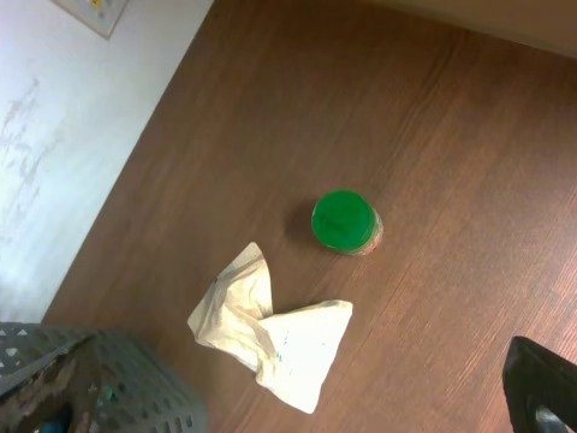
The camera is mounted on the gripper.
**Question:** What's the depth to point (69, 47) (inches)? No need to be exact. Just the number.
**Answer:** 21

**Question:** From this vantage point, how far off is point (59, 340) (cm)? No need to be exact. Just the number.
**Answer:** 46

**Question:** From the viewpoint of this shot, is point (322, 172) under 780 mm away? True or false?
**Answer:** true

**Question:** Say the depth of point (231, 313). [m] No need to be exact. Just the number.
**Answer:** 0.49

